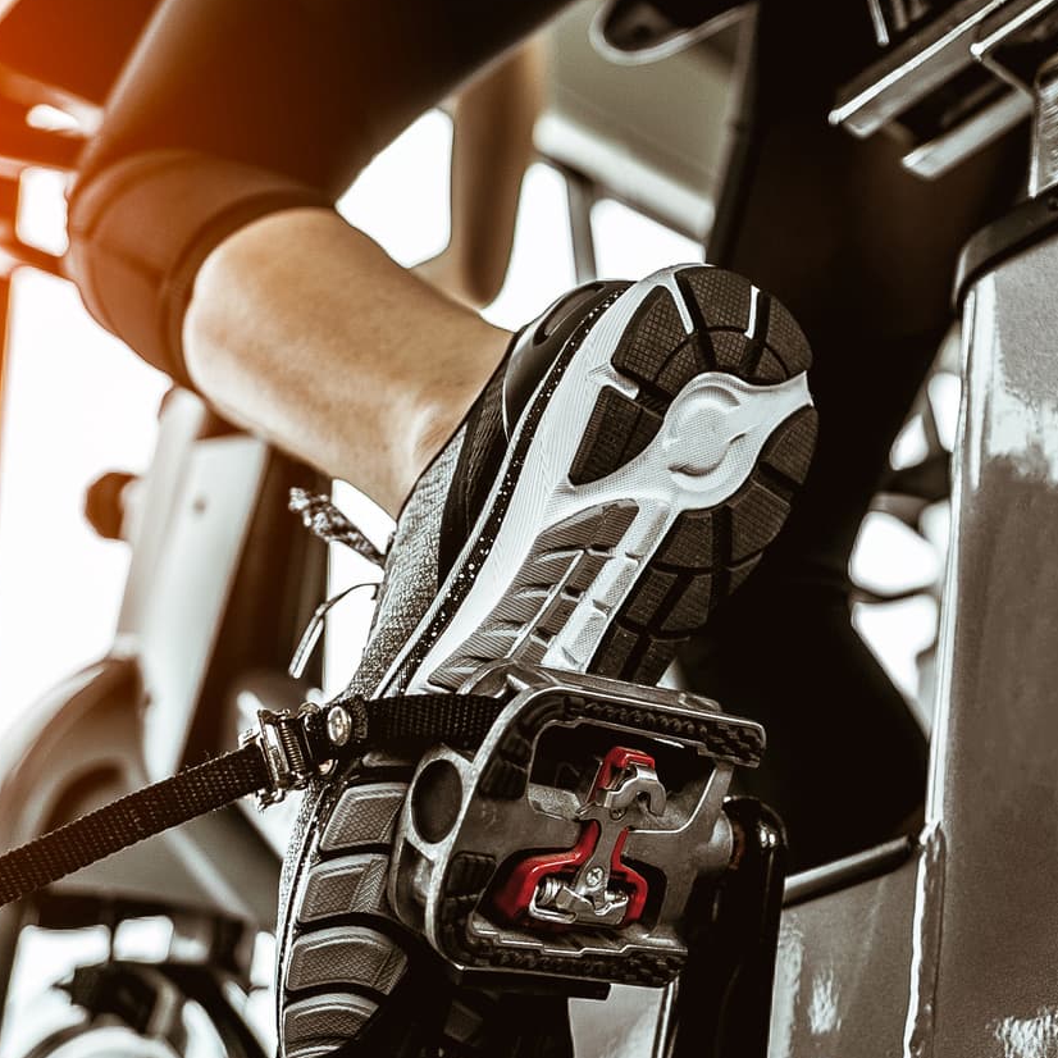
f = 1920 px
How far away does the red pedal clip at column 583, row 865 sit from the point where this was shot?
503 mm

